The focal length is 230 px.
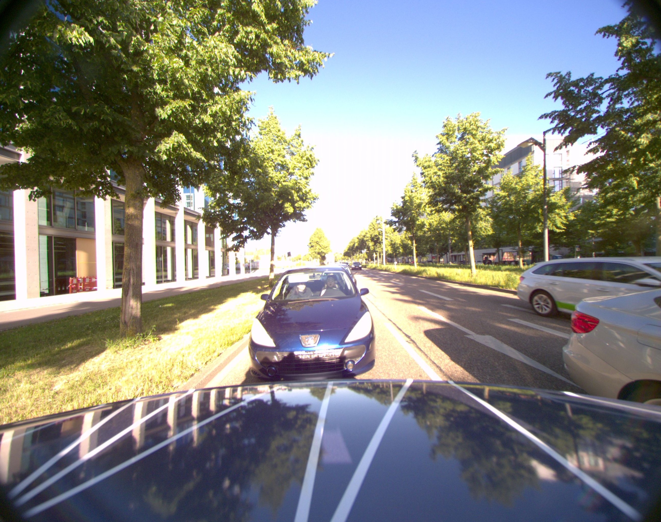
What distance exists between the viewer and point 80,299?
462 inches

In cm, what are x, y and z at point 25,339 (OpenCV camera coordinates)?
(-732, 182, 555)

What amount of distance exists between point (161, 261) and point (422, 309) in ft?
79.9

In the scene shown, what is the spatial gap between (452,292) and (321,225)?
5552cm

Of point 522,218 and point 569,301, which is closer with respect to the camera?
point 569,301

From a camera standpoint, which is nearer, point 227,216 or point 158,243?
point 227,216

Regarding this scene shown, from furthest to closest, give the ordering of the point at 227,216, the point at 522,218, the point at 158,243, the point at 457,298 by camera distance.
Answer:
the point at 522,218
the point at 158,243
the point at 227,216
the point at 457,298

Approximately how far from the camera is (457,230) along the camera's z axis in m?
35.6

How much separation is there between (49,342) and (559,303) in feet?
37.9

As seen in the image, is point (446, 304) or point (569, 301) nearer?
point (569, 301)

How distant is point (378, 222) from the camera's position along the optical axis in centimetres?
4437

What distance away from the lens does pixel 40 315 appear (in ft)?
26.7

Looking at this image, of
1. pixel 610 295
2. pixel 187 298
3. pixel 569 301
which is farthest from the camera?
pixel 187 298

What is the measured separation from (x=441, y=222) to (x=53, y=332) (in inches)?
1812

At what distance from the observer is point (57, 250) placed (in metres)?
13.9

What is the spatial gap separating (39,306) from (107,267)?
5.74 meters

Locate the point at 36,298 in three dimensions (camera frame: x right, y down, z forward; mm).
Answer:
(-14379, 1696, 11312)

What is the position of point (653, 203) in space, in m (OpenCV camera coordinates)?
(19.98, -3.73, 14.42)

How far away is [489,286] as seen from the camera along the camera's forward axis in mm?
11316

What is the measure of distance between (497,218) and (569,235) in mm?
18092

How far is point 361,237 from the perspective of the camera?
5325cm

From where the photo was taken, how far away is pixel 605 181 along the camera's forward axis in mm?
6973

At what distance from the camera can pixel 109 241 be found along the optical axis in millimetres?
15046
